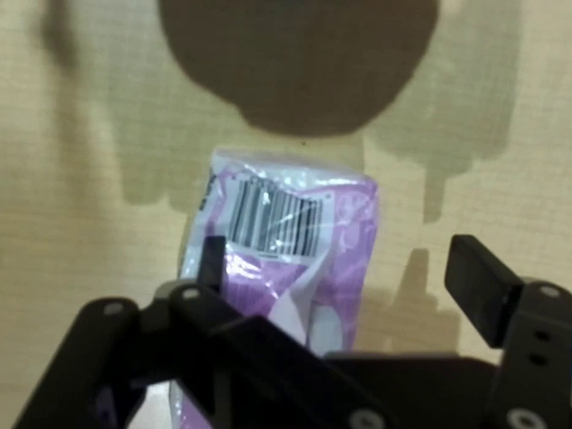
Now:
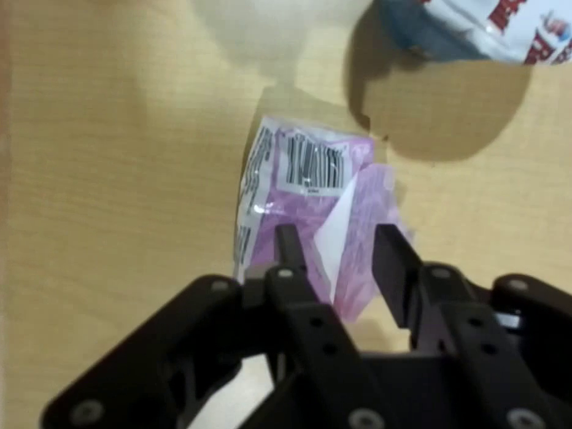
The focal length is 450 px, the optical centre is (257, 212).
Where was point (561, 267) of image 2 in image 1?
hidden
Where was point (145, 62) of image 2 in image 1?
out of view
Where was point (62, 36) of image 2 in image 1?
out of view
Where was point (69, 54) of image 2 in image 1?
out of view
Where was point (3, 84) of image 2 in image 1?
out of view
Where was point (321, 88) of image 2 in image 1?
[127, 14]
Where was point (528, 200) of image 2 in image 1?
[435, 192]
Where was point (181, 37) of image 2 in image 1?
out of view
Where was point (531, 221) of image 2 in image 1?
[439, 220]
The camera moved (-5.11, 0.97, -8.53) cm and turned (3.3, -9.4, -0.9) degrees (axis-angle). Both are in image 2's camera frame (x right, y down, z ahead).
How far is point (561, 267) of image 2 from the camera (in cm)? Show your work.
In image 1: hidden, so can't triangulate
Estimated depth ≈ 26.1 cm
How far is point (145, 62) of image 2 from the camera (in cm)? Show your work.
In image 1: out of view, so can't triangulate
Estimated depth ≈ 24.2 cm
